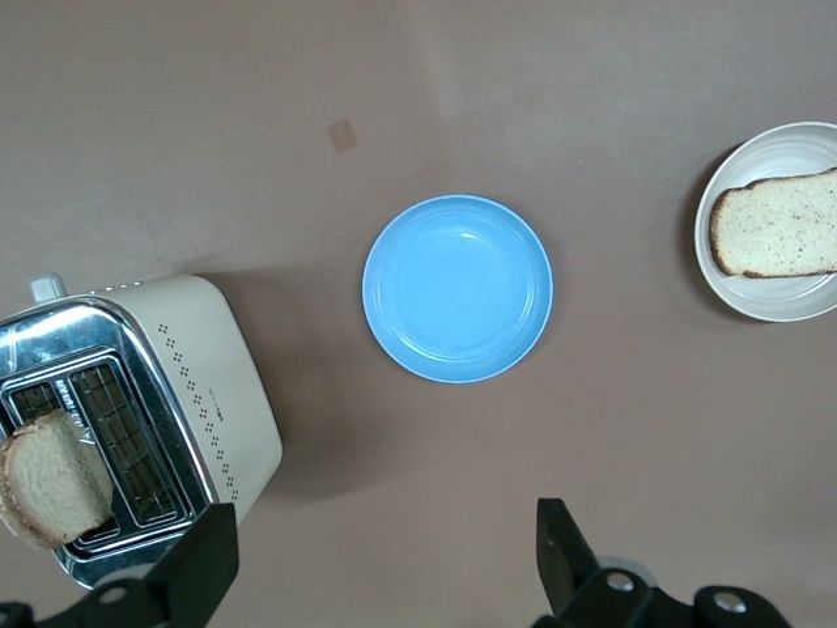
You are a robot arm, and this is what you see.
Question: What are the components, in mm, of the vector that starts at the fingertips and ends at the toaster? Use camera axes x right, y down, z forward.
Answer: [-203, -31, 226]

